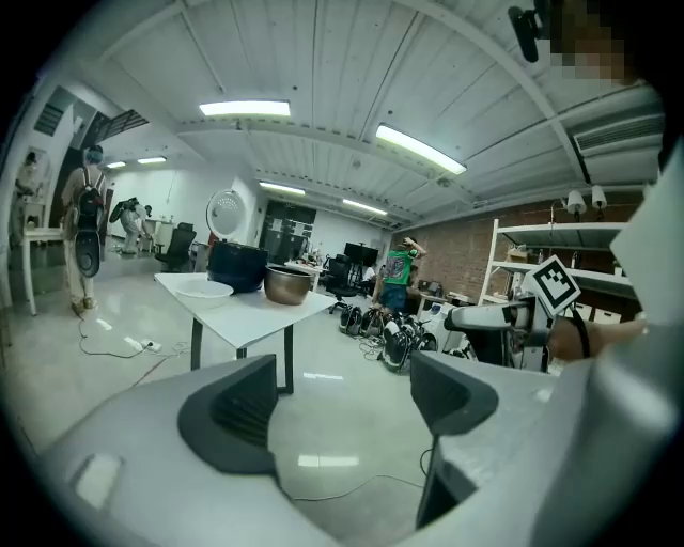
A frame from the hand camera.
(1) What is the distance between the camera and the surface at (325, 331)?
Solution: 7.0 ft
(2) Where along the depth axis is the surface at (277, 416), counting from the camera?
Solution: 2.5 ft
(3) Of the two, the surface at (383, 315) and the surface at (382, 348), which is closest to the camera?
Solution: The surface at (382, 348)
(4) Check which of the surface at (390, 313) and the surface at (418, 147) is farther from the camera.
Solution: The surface at (390, 313)
(5) camera to the surface at (460, 193) distance pls
Solution: 8.0 ft
(6) How far do you reckon the surface at (383, 315) is from the surface at (277, 416)?
Solution: 6.3 ft
